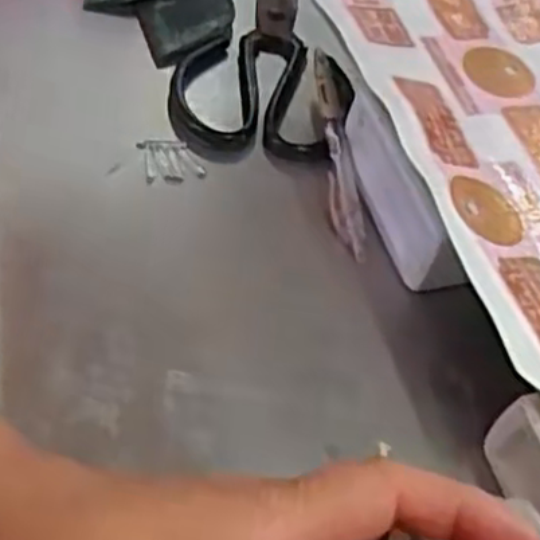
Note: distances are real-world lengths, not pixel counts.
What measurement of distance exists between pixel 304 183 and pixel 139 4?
164 millimetres

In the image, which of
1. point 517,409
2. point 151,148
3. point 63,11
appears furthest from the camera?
point 63,11

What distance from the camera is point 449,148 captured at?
424 millimetres

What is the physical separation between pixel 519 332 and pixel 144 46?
11.17 inches

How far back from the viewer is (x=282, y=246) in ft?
1.49

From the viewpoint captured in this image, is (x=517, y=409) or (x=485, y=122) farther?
(x=485, y=122)

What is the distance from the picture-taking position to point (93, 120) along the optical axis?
0.48m

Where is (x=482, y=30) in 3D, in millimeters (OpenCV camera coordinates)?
(121, -136, 497)

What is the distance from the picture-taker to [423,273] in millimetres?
429

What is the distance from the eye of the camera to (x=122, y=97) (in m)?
0.49

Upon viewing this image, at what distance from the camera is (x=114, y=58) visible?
1.683ft

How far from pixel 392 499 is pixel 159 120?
30.2 centimetres

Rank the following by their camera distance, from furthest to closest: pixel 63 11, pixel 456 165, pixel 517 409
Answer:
pixel 63 11
pixel 456 165
pixel 517 409

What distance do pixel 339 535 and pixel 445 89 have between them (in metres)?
0.28

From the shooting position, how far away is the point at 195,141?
0.48 metres

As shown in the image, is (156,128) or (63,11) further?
(63,11)

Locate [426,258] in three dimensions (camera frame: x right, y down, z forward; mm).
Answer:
(74, -6, 420)

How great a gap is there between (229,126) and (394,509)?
28.9cm

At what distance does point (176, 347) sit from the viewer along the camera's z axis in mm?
403

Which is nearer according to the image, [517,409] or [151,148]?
[517,409]

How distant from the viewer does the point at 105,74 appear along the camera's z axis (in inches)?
19.83

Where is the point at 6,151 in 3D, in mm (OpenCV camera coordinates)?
(-139, -62, 456)

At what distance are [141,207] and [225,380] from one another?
0.11 meters
